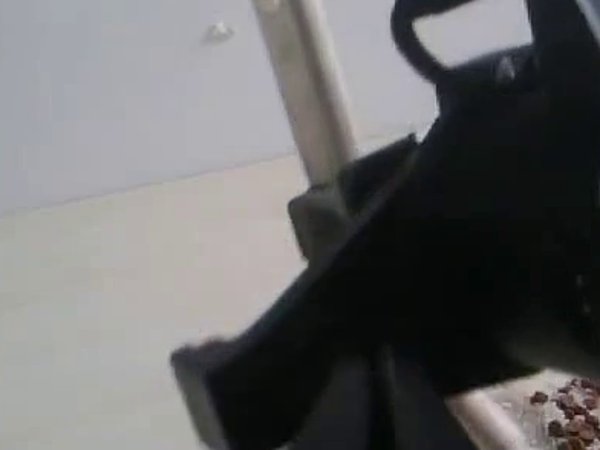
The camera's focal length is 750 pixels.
If I'm looking through this camera, how far away is point (534, 401) in inches? A rough figure will do. Leave out the unit. 16
distance from camera to point (270, 178) in inches? A rough figure will do. Leave out the unit. 26
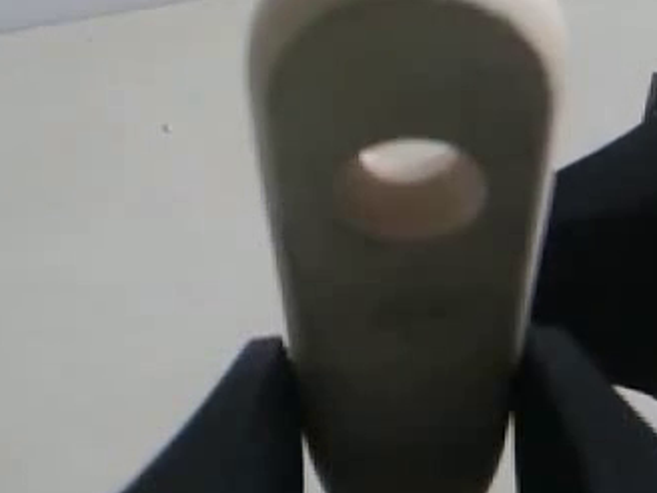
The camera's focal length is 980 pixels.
If I'm looking through this camera, how far away is point (217, 265) in inches? A rough figure will do. Leave out the unit. 15
distance from camera to point (515, 7) in inches? A rough figure will do. Leave out the unit. 3
